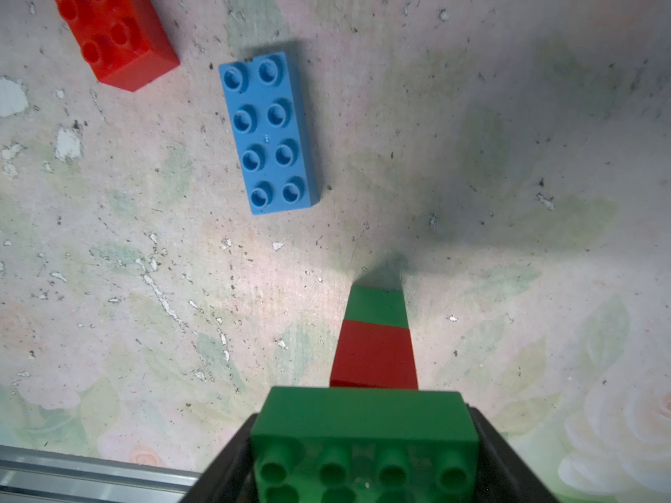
To be in line with the red square brick at x=373, y=355, the fingertips should slide 0.6 cm right.
Of the wide green brick at x=364, y=417 and the green square brick at x=377, y=304, the fingertips are closer to the wide green brick.
Depth-wise, along the approach, the red square brick at x=373, y=355 lies in front of the fingers by 2.6 cm.
On the wrist cam picture, the red square brick at x=373, y=355 is away from where the fingers aim, vertically, by 0.2 cm up.
